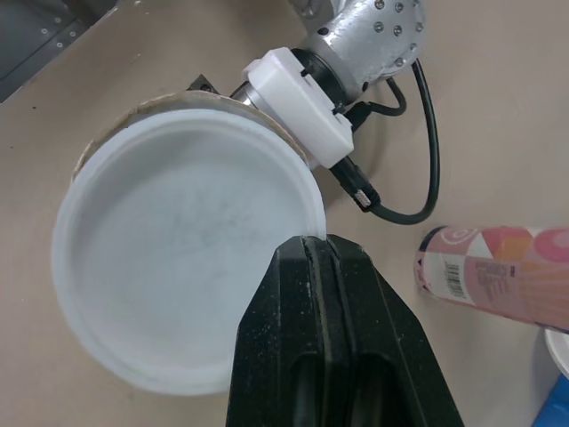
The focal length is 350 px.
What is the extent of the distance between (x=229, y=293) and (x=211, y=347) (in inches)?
0.65

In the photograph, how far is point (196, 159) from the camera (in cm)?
9.7

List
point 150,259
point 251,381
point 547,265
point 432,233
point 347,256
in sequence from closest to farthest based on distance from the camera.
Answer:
point 251,381 < point 347,256 < point 150,259 < point 547,265 < point 432,233

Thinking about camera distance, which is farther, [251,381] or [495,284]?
[495,284]

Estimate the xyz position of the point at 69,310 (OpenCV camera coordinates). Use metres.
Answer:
(-0.054, 0.024, 0.085)

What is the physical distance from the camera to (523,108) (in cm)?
34.1

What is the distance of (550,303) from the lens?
18.8cm

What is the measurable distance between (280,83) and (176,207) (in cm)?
6.8

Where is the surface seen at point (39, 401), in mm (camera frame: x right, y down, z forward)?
(-144, 110, 200)

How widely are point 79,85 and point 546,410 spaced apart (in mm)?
490

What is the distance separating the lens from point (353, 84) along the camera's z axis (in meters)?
0.169

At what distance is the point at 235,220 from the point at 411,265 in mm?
229

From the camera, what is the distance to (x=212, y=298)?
0.107m

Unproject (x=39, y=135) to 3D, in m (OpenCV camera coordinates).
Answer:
(-0.142, -0.045, 0.197)

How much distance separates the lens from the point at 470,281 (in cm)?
23.9

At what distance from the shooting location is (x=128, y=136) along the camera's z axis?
82 mm

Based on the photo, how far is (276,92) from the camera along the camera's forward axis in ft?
0.454

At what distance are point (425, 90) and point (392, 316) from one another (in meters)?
0.193

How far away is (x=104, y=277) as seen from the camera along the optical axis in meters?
0.093

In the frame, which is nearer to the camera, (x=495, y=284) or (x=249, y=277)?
(x=249, y=277)

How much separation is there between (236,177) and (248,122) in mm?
18

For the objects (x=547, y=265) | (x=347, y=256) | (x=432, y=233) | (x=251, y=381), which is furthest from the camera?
(x=432, y=233)
